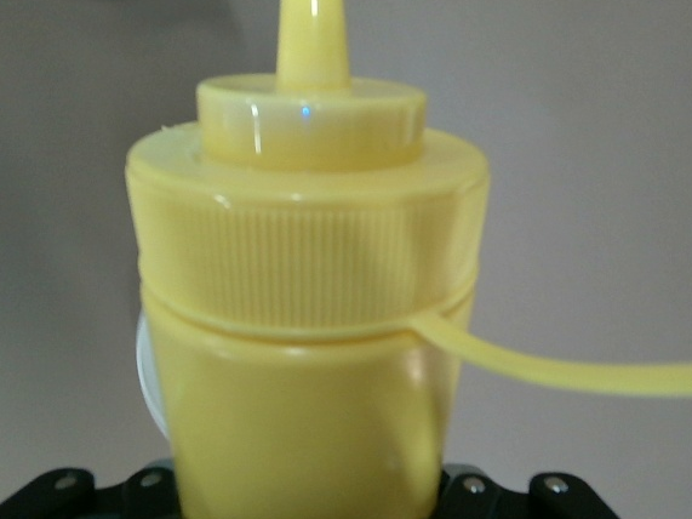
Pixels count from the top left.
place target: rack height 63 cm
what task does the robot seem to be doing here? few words Grasping a yellow squeeze bottle
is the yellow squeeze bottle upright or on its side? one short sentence The bottle is upright.
How far back from the lens is the bottle located at <307, 374>? Use mm. Leave out the unit. 71
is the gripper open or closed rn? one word Open
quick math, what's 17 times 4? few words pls It's 68
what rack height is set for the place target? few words 63 cm
